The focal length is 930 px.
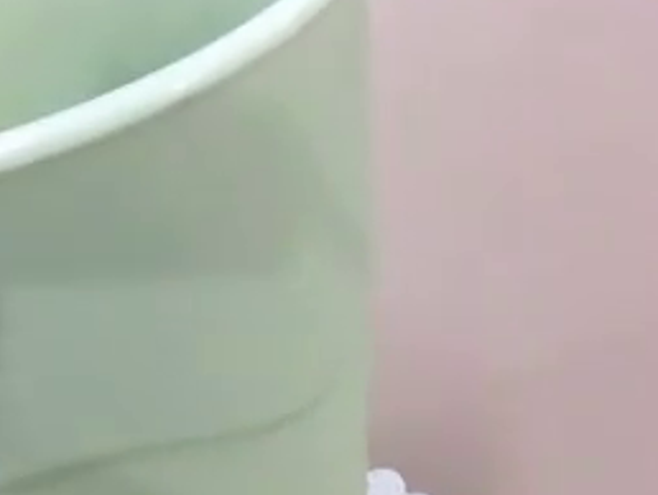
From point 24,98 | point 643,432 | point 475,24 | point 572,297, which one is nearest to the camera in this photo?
point 24,98

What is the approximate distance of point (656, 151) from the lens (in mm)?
322

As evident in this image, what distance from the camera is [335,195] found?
0.324 feet

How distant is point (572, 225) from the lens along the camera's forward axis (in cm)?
29.4

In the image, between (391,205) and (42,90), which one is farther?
(391,205)

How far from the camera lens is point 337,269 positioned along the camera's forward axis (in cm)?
10.5

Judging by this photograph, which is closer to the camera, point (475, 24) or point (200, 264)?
point (200, 264)

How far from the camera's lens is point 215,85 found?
7.7 centimetres

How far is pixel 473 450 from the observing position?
232 mm

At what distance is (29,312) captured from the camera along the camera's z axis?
0.264 feet

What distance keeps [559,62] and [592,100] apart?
0.031 metres

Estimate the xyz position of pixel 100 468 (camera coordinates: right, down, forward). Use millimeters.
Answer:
(-25, 24, 98)

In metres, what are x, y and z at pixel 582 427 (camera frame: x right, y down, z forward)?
(0.067, 0.045, 0.234)

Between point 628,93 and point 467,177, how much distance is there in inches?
3.46

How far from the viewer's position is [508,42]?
0.391 m

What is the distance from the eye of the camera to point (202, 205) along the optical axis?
82mm

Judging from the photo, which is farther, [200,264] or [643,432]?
[643,432]

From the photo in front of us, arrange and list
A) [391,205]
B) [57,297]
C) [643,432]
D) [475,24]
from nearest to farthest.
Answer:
[57,297]
[643,432]
[391,205]
[475,24]

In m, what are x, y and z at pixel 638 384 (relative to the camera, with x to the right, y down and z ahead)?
(0.086, 0.035, 0.243)

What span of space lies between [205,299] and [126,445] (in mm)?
20

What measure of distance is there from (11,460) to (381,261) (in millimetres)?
203

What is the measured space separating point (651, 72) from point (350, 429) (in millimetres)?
288

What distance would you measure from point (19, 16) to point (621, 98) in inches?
10.86
